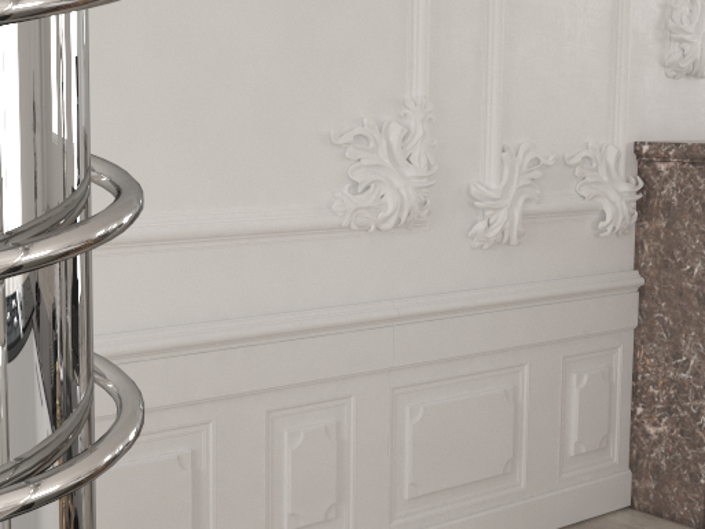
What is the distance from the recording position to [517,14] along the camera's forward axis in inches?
141

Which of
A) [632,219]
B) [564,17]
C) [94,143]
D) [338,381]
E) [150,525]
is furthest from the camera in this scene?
[632,219]

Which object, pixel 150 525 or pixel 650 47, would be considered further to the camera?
pixel 650 47

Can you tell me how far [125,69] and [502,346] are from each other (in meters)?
1.49

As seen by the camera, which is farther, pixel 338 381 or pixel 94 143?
pixel 338 381

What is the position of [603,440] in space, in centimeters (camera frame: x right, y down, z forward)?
(83, 58, 404)

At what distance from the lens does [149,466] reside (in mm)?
2887

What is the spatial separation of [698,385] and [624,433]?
330 mm

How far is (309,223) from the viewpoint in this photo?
3.12 m

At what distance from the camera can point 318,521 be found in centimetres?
325

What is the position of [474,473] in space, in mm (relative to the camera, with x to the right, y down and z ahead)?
(364, 623, 3638)

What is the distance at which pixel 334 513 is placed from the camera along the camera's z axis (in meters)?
3.30

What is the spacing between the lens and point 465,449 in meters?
3.60

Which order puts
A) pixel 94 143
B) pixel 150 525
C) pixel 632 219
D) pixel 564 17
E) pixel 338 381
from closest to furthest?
pixel 94 143, pixel 150 525, pixel 338 381, pixel 564 17, pixel 632 219

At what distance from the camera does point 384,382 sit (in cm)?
337

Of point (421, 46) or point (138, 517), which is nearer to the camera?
point (138, 517)

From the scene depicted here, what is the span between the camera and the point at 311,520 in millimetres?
3236

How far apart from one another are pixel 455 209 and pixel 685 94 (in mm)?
1144

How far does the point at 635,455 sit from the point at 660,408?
0.20 metres

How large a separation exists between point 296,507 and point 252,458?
207 mm

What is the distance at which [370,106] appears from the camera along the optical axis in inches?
128

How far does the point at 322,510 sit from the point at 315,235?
74 centimetres

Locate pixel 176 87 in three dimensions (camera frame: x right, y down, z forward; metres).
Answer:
(-0.42, -0.42, 2.85)
